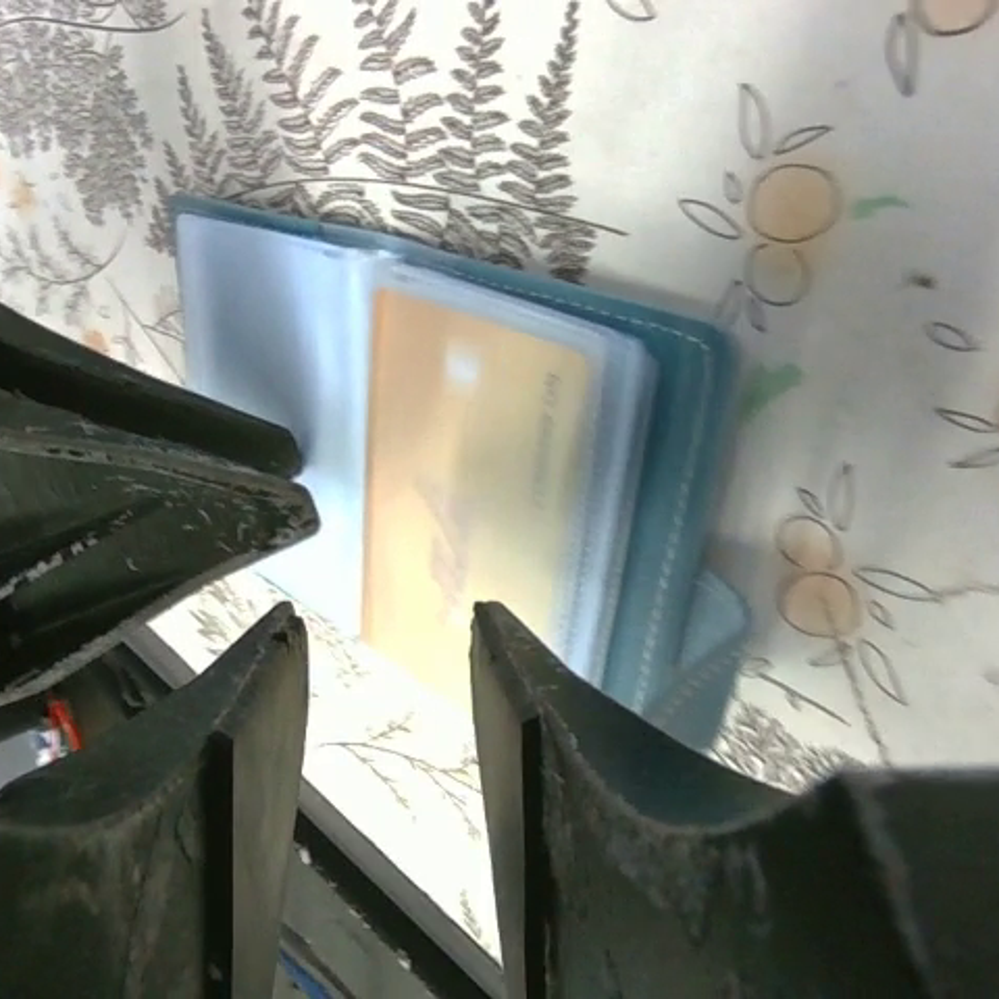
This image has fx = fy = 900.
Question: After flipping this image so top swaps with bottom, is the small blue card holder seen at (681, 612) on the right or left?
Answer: right

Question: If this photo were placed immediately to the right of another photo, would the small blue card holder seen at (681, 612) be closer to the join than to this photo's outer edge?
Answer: no

